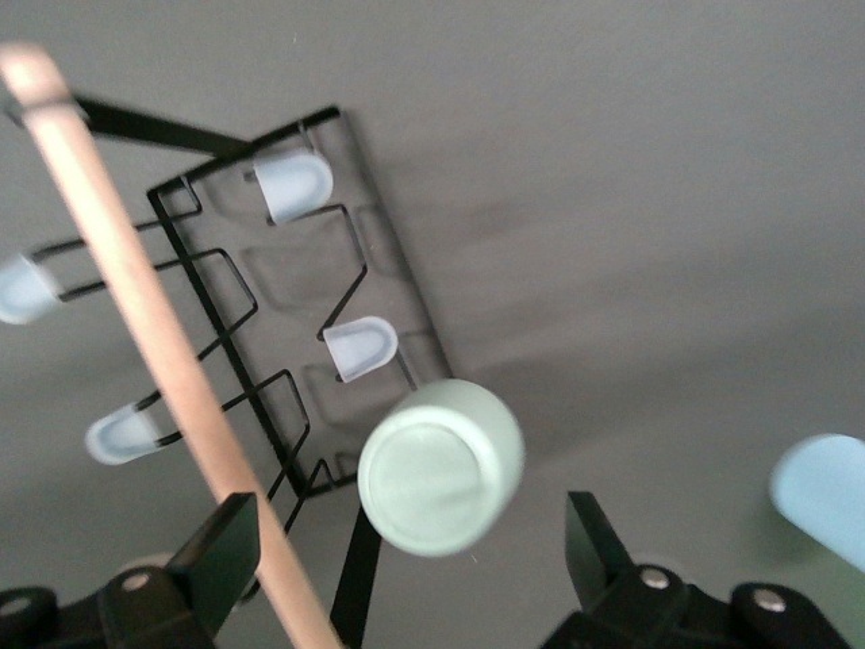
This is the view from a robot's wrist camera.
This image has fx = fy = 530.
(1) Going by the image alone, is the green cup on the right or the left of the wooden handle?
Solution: right
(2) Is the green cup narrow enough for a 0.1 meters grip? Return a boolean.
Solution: true
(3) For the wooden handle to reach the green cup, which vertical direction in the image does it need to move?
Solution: down
